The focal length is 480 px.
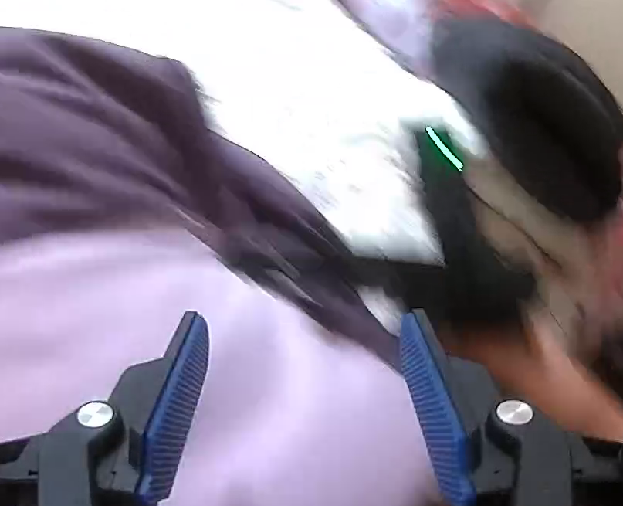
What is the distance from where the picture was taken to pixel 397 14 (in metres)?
0.840

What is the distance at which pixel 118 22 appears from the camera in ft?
1.863

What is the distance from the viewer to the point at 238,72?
0.611 m

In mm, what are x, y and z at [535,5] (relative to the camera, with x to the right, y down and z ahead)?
(722, -767, 1243)

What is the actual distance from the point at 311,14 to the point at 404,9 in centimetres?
18.7

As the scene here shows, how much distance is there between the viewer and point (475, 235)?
0.745ft

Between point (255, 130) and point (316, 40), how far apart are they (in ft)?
1.150

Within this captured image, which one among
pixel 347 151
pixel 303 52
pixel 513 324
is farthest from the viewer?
pixel 303 52

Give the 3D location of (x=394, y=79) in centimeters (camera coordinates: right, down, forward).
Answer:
(14.0, -28.7, 74.6)

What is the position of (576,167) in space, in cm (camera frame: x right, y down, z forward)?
(28.8, -8.7, 45.4)

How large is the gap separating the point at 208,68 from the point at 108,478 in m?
0.593

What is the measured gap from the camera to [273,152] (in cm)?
51.3

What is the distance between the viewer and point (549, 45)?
17.61 inches

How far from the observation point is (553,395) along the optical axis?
0.671 ft

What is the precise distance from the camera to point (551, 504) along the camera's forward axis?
0.173ft

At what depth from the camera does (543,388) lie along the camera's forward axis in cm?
20.6

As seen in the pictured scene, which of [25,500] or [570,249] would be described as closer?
[25,500]

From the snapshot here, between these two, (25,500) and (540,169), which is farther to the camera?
(540,169)

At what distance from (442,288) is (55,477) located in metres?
0.188

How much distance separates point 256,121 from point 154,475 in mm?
508

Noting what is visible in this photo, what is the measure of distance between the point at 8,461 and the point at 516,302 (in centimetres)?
21.4

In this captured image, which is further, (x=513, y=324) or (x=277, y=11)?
(x=277, y=11)

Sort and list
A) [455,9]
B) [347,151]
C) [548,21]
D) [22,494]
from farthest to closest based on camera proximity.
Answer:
[548,21], [455,9], [347,151], [22,494]
